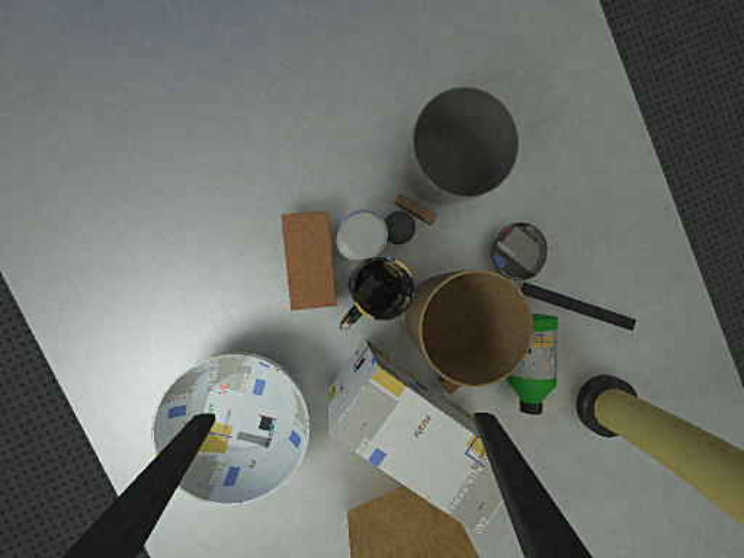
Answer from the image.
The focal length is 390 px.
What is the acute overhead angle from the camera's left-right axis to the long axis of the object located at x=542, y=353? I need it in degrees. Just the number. 90
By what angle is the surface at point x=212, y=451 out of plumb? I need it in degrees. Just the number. 48
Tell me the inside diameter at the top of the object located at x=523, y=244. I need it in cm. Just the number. 8.1
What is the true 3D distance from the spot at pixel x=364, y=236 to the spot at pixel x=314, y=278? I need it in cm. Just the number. 12.2
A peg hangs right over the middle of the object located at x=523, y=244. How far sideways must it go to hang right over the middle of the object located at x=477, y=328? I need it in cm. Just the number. 14.1
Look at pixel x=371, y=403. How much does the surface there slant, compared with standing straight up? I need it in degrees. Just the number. 90
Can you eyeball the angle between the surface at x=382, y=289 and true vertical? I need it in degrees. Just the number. 90
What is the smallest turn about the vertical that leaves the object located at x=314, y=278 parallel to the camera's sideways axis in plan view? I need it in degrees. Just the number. 85
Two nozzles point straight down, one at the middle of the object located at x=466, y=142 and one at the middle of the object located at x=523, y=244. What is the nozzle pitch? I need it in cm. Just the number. 16.8
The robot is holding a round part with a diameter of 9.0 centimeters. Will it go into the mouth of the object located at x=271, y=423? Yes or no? yes
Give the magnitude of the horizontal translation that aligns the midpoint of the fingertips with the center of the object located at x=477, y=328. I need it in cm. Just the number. 16.1
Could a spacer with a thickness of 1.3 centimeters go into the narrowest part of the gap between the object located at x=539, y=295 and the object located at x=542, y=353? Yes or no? yes
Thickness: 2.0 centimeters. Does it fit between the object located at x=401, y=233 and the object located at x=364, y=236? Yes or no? no
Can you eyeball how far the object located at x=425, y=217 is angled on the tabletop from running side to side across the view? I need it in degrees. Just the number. 30
